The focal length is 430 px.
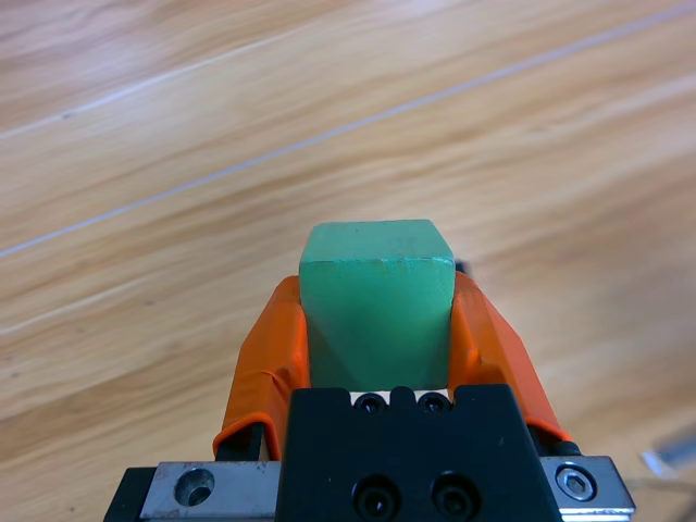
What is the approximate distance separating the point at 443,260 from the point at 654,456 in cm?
45.8

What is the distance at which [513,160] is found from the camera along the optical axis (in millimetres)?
404

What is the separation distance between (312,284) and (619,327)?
41.1 centimetres

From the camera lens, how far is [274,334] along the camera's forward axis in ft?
0.359

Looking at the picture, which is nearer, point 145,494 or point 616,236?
point 145,494

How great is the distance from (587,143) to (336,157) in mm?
242

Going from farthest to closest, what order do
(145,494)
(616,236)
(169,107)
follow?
(616,236), (169,107), (145,494)

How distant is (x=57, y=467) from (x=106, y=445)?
49 millimetres

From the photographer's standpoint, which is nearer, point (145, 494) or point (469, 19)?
point (145, 494)

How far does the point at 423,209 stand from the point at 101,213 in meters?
0.295

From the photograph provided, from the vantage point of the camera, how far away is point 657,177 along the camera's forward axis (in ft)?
1.353

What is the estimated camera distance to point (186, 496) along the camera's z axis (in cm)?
7.4

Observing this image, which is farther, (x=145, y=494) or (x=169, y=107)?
(x=169, y=107)

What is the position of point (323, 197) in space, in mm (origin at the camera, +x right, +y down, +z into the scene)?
(-22, -62, 396)

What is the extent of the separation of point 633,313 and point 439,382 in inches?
15.14

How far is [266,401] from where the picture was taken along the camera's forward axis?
0.292ft

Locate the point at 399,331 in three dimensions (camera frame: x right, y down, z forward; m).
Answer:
(0.015, 0.019, 0.123)

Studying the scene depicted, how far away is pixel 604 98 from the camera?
0.406m

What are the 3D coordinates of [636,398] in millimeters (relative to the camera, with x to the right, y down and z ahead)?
(288, 133, 420)

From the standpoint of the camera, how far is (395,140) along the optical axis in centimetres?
39.8

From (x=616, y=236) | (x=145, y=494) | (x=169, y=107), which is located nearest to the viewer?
(x=145, y=494)

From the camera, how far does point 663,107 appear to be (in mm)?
410

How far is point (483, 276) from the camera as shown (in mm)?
407
